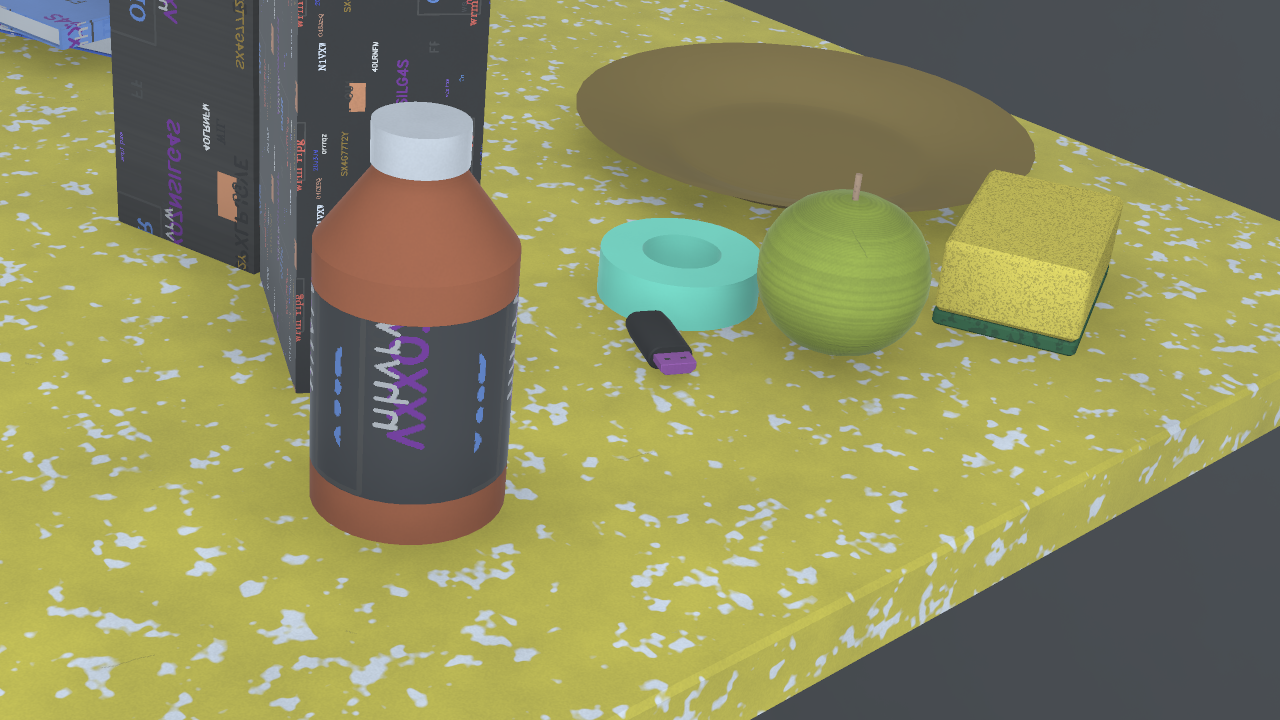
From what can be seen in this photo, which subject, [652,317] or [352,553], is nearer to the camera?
[352,553]

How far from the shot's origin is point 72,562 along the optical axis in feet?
1.85

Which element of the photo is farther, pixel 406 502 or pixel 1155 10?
pixel 1155 10

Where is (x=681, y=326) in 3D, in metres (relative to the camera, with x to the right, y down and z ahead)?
(0.016, -0.013, 0.734)

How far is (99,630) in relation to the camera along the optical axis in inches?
21.11

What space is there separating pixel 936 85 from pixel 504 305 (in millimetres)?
459

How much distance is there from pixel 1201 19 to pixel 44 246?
734 mm

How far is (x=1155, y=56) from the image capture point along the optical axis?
119.4 centimetres

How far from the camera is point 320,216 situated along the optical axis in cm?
63.4

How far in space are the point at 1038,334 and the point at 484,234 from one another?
27.9cm

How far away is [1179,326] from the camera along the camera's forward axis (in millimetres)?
780

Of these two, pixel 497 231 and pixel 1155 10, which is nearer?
pixel 497 231

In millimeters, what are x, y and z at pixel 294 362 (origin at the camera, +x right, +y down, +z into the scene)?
(-121, 1, 661)

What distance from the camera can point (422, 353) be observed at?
21.91 inches

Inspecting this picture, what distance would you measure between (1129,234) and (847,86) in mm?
181

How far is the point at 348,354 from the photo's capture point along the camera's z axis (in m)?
0.56

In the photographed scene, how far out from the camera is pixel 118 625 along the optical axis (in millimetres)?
539
